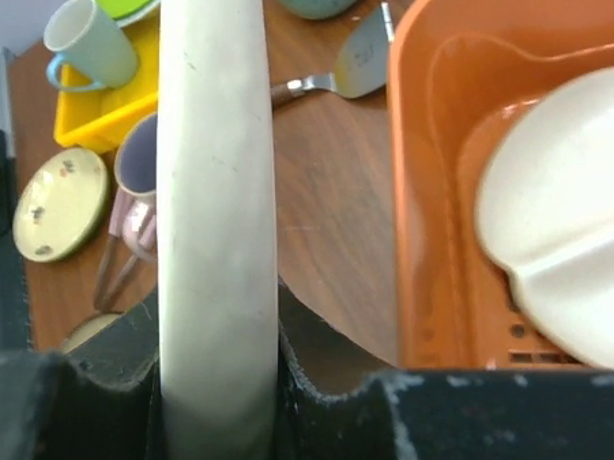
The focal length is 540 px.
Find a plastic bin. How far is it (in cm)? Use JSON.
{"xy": [553, 6], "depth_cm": 33.0}
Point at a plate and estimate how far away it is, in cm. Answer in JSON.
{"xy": [60, 207], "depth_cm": 67.7}
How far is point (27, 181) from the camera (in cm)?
74.7
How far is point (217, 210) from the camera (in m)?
0.07
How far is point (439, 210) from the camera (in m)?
0.35
